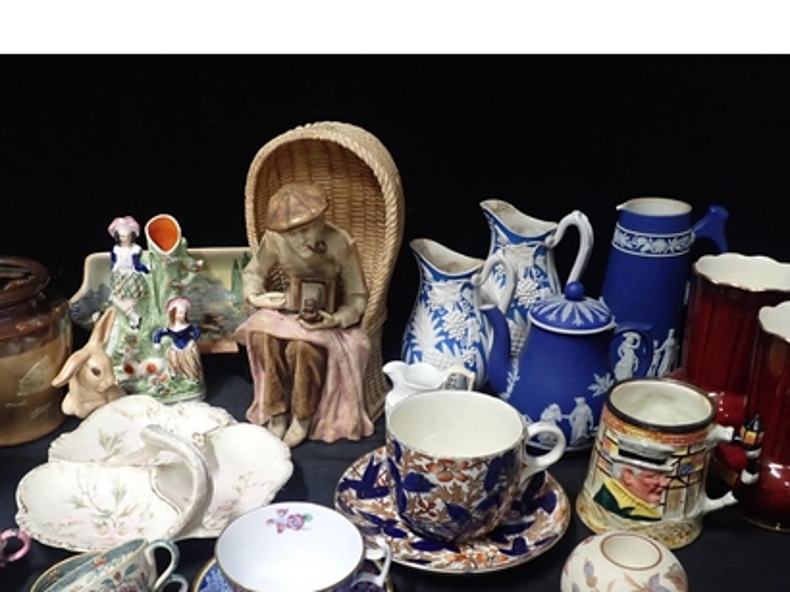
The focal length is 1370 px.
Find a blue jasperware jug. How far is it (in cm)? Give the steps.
Position in the image: (656, 274)
Edge pixels: (638, 375), (667, 199)
Span in the image = sqrt((667 - 638)^2 + (375 - 199)^2) = 178 px
True span: about 15.9 cm
Depth = focal length * true span / span in the image = 1370 * 15.9 / 178 = 122.4 cm
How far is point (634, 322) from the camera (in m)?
1.233
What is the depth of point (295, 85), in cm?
133.3
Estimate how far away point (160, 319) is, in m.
1.263
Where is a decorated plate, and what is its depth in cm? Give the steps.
Position in the image: (201, 427)
Edge pixels: (58, 436), (288, 479)
Span in the image = sqrt((288 - 58)^2 + (479 - 436)^2) = 234 px
True span: about 19.8 cm
Depth = focal length * true span / span in the image = 1370 * 19.8 / 234 = 115.9 cm
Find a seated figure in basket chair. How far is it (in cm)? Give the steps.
Position in the image: (307, 322)
Edge pixels: (297, 184), (313, 438)
Span in the image = sqrt((313 - 297)^2 + (438 - 184)^2) = 255 px
True span: about 22.7 cm
Depth = focal length * true span / span in the image = 1370 * 22.7 / 255 = 122.0 cm
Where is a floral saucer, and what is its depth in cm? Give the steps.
Position in the image: (451, 558)
Edge pixels: (336, 506), (559, 537)
Span in the image = sqrt((559 - 336)^2 + (537 - 506)^2) = 225 px
True span: about 17.9 cm
Depth = focal length * true span / span in the image = 1370 * 17.9 / 225 = 109.0 cm
